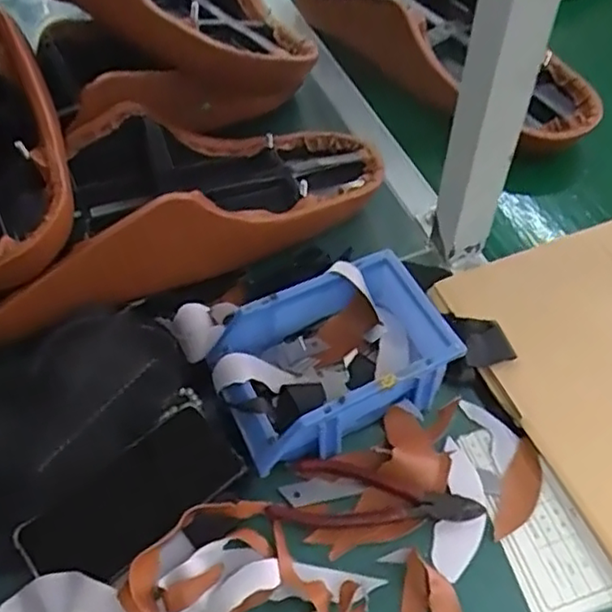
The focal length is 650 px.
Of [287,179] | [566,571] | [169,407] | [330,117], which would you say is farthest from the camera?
[330,117]

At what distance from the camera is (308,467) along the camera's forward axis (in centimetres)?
52.0

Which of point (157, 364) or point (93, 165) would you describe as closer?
point (157, 364)

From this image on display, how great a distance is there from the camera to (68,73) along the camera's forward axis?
0.81m

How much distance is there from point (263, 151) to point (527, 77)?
31.1 cm

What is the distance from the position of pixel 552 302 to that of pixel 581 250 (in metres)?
0.07

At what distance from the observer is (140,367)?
52.2 centimetres

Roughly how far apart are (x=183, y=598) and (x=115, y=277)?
0.27 meters

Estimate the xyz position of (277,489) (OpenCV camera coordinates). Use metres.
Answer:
(-0.022, 0.147, 0.519)

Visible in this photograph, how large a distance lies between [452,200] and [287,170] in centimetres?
17.4

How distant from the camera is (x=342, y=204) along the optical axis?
0.65 m

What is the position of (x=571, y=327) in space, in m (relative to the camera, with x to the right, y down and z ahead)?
(0.239, 0.019, 0.584)

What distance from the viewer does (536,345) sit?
577 millimetres

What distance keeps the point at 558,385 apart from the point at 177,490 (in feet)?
1.11

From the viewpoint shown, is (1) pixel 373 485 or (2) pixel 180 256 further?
(2) pixel 180 256

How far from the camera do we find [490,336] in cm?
58.1

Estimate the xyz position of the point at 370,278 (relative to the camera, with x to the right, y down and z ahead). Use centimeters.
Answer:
(5.7, -2.4, 57.6)

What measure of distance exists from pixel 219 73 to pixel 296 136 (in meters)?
0.11

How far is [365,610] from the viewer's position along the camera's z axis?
0.46 metres

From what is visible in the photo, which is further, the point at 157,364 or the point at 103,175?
the point at 103,175

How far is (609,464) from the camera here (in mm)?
527

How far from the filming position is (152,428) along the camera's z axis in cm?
53.1

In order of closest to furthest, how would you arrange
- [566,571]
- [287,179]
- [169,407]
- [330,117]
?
[566,571] → [169,407] → [287,179] → [330,117]
